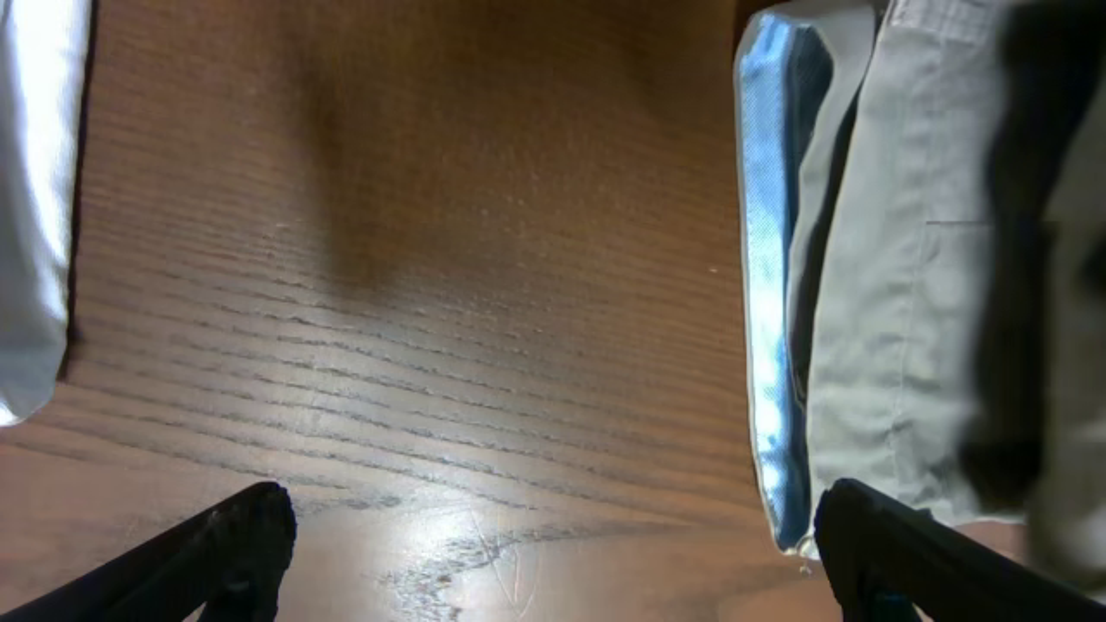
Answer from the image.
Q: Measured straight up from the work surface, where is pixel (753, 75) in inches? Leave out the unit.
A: 0.0
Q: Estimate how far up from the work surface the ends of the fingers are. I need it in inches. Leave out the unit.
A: 3.7
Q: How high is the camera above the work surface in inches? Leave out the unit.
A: 7.0
